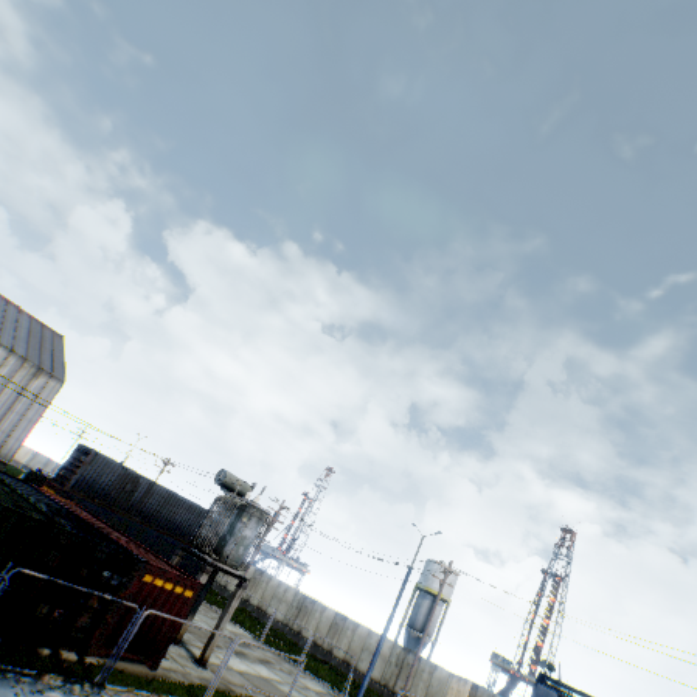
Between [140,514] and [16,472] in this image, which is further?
[16,472]

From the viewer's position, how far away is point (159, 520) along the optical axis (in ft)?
121

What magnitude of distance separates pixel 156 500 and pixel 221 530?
17.3 meters

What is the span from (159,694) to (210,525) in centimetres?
803

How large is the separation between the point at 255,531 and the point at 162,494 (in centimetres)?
1836

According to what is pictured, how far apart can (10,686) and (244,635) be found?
23.5 m

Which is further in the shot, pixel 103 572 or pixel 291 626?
pixel 291 626

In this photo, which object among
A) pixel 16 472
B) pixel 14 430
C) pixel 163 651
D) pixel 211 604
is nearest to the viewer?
pixel 163 651

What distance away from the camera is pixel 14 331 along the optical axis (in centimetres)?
5637

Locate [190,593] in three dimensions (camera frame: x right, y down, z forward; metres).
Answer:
(-5.63, 8.93, 17.70)

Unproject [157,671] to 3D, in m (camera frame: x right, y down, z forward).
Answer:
(-6.51, 11.20, 16.84)

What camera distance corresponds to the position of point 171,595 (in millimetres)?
17170

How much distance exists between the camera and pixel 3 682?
36.9 feet

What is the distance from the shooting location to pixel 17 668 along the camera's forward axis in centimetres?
1178

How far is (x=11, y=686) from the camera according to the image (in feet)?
36.8

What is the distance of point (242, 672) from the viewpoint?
22067mm

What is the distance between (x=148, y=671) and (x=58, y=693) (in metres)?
5.15

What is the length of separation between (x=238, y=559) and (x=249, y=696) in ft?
17.0

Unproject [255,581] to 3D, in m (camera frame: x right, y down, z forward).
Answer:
(-8.65, 22.27, 46.16)

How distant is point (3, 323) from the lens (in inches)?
2199

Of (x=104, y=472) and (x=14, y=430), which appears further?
(x=14, y=430)

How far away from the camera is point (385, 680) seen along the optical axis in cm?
3384

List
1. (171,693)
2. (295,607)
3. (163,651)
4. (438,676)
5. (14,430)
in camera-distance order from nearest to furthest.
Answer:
(171,693) < (163,651) < (438,676) < (295,607) < (14,430)
